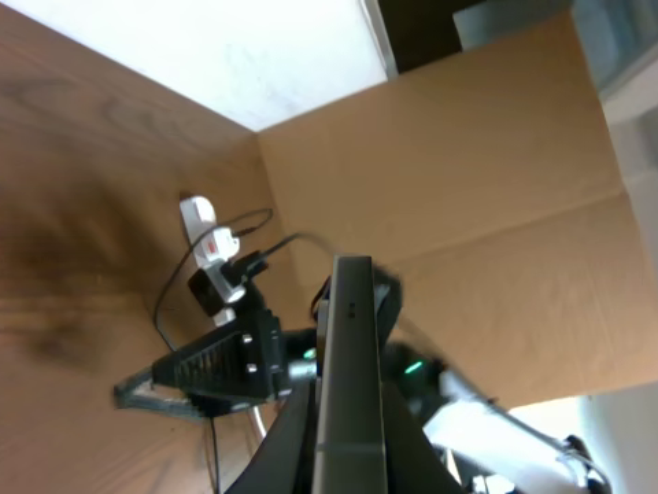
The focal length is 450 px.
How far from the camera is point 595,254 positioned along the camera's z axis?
923 millimetres

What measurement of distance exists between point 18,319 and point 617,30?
3435 millimetres

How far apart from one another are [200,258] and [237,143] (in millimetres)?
415

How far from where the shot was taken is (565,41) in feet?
3.030

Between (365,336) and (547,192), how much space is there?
0.987 metres

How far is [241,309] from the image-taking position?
383 mm

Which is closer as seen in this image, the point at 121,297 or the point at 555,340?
the point at 121,297

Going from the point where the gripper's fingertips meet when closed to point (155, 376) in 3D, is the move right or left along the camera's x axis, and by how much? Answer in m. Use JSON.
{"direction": "left", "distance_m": 0.118}

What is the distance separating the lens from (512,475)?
1.359 feet

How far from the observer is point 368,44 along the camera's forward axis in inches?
33.63

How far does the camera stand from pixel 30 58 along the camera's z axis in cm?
51.7

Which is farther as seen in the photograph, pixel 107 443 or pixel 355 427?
pixel 107 443

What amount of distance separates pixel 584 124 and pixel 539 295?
1.258ft

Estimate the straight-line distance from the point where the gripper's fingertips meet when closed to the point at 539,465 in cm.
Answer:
41.1

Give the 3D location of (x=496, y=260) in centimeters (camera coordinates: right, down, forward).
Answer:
(38.1, 2.9, 98.6)

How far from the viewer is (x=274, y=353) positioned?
1.153 ft

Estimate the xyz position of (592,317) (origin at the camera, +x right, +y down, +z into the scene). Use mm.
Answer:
(576, 154, 930)

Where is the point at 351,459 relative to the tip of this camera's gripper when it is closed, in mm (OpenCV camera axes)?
(-2, -2, -28)

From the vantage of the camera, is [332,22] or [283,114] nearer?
[332,22]

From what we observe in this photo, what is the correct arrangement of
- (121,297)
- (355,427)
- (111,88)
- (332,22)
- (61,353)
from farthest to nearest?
(332,22) → (111,88) → (121,297) → (61,353) → (355,427)

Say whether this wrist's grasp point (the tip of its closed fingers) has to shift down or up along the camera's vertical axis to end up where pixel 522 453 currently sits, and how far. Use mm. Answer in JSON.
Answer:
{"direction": "down", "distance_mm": 164}

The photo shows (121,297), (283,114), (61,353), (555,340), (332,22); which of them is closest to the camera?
(61,353)

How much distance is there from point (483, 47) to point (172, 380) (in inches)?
38.29

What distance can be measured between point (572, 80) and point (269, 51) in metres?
0.645

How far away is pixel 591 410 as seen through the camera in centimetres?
325.9

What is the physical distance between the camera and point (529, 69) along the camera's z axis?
947 millimetres

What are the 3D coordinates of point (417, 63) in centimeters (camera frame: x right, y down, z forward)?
(21.0, -43.2, 103.9)
